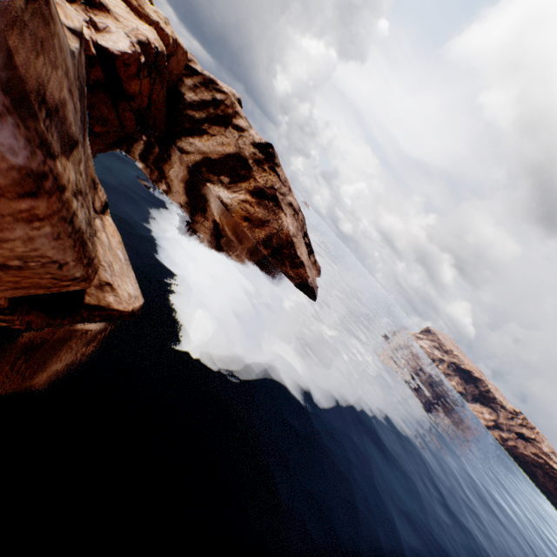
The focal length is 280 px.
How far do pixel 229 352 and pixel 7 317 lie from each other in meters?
10.4

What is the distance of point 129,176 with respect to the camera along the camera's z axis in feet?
67.9

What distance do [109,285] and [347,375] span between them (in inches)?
978

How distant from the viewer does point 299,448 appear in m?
14.4

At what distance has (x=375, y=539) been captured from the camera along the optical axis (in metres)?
14.1

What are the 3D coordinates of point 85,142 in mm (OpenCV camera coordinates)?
(-6100, -4310, 8812)

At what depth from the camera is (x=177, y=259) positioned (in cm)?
1778

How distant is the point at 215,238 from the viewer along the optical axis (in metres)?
25.8

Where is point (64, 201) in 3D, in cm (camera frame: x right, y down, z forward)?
(-365, -132, 476)

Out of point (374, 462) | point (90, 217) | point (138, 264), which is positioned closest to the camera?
point (90, 217)

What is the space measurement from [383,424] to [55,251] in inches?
1150

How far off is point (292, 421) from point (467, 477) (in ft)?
123

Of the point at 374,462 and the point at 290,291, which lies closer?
the point at 374,462

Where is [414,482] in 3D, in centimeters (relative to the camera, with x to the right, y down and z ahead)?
(1110, 1664, 2270)

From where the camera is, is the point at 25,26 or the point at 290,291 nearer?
the point at 25,26

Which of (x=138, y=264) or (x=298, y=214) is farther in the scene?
(x=298, y=214)

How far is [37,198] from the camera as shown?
4.23 m

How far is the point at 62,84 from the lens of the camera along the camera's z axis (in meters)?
4.62

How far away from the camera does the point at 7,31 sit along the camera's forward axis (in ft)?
10.9

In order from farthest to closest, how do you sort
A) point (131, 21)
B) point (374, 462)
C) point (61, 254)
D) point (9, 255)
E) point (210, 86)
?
point (210, 86) > point (131, 21) > point (374, 462) > point (61, 254) > point (9, 255)

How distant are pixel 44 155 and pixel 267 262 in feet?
96.6

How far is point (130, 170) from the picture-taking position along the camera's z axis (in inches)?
853

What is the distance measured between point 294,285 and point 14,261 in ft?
104
